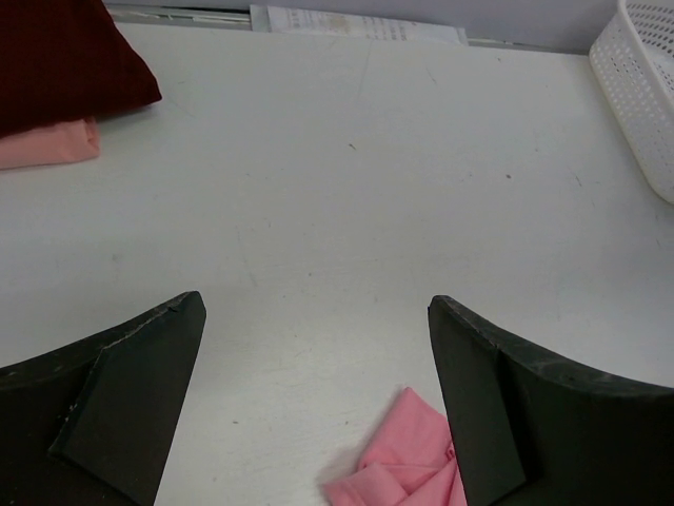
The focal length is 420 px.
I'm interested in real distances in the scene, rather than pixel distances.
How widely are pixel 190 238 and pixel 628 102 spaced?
62.6 centimetres

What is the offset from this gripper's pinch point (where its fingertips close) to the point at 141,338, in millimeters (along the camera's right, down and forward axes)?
(-42, 4, -45)

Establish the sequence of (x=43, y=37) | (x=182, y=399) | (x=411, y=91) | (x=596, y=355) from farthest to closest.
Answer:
1. (x=411, y=91)
2. (x=596, y=355)
3. (x=43, y=37)
4. (x=182, y=399)

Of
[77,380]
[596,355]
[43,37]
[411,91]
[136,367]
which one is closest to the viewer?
[77,380]

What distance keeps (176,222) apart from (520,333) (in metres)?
0.367

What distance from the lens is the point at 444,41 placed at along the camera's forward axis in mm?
598

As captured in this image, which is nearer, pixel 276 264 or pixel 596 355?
pixel 276 264

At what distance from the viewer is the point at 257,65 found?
18.88 inches

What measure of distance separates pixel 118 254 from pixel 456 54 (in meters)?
0.512

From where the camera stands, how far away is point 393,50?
0.549 metres

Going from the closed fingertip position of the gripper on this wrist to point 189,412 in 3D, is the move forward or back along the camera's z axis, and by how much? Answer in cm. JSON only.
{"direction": "forward", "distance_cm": 18.1}

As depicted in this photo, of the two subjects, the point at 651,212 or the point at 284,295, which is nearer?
the point at 284,295

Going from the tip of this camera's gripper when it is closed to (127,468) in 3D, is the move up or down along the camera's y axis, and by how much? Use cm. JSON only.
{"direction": "down", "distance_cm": 3.4}

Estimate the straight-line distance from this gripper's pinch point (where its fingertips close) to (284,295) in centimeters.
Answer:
24.0

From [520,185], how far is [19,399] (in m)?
0.549

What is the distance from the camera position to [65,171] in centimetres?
37.6

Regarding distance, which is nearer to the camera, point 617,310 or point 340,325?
point 340,325

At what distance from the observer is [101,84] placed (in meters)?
0.369

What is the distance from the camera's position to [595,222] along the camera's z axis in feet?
1.726

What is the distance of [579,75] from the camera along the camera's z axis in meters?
0.637

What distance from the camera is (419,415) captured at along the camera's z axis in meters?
0.365

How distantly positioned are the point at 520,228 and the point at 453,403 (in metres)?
0.422

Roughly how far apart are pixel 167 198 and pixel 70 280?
110mm

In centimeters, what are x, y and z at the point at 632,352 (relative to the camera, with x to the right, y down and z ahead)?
(34.5, 10.9, 46.5)

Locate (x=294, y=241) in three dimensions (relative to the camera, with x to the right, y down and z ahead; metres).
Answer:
(-0.034, -0.015, 0.409)

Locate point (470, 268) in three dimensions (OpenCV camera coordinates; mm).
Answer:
(154, 12, 450)

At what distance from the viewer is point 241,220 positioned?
0.403 m
